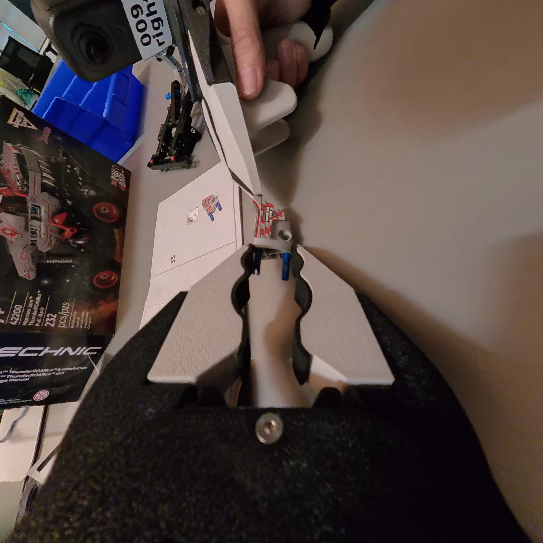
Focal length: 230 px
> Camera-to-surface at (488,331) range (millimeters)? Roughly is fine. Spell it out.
ninety-seven millimetres
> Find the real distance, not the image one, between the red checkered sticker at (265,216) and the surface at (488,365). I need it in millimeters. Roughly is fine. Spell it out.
one hundred thirty-three millimetres
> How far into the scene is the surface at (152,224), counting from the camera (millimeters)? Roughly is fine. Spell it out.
two hundred eighty millimetres
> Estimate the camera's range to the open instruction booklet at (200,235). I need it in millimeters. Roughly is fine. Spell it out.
two hundred twenty-two millimetres
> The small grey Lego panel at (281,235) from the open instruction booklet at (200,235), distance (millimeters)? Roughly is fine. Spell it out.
one hundred two millimetres
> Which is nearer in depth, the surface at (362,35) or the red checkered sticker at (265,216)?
the red checkered sticker at (265,216)
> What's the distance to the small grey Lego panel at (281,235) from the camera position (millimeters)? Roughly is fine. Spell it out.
one hundred fifty-five millimetres
